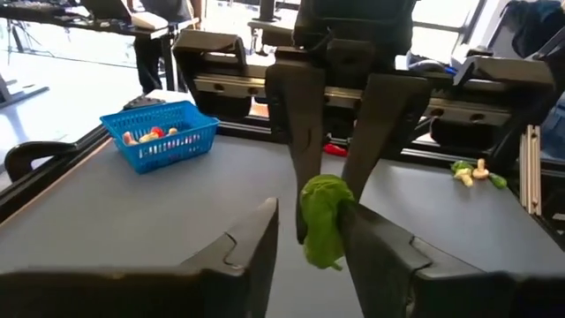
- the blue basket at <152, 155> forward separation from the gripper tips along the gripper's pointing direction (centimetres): 30.3
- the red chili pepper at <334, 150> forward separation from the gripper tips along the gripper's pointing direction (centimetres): 41.7
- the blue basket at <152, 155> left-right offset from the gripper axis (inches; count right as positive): -8.2
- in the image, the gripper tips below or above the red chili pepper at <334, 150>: below
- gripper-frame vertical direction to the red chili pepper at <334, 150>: down
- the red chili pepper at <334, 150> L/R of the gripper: right
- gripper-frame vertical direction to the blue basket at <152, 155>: down
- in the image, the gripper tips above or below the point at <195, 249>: above
